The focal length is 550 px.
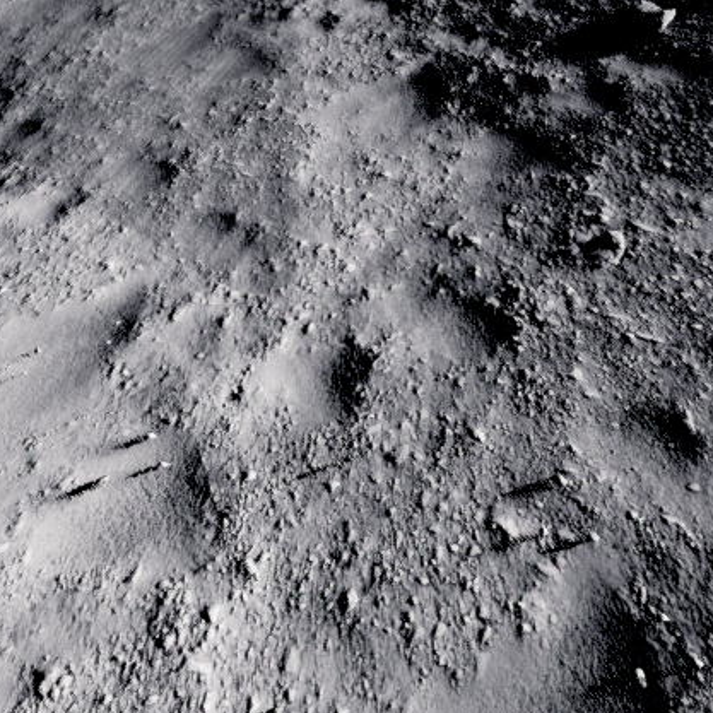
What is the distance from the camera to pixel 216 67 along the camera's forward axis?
7139 millimetres

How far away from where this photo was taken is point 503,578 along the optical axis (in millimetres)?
2763

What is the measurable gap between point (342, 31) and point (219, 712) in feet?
23.9

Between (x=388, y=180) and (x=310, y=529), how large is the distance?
127 inches

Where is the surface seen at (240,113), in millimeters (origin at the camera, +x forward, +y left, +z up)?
(6287, 1338, 2851)

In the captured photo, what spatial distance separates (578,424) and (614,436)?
0.20m

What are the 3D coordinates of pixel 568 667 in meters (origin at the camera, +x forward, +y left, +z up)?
(2.47, -0.93, -1.33)

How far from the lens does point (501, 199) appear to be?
4.55 m

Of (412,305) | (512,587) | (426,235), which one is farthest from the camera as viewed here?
(426,235)

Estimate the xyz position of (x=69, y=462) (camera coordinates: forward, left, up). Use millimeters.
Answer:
(3715, 1714, -608)

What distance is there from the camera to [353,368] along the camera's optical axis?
385 centimetres

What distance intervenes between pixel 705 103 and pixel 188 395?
5.24 meters

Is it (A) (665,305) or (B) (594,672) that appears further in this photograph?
(A) (665,305)

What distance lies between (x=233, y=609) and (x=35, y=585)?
1.05 meters

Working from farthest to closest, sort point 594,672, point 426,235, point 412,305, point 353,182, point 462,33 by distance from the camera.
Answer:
point 462,33 > point 353,182 > point 426,235 > point 412,305 > point 594,672

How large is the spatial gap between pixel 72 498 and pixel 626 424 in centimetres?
321

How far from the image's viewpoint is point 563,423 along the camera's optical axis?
124 inches

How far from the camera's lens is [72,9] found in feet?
31.1

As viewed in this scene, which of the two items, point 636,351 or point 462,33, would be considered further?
point 462,33

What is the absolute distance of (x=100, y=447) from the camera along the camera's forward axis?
148 inches

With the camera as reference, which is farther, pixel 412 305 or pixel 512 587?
pixel 412 305

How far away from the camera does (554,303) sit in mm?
3699

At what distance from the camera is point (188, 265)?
4.99 m
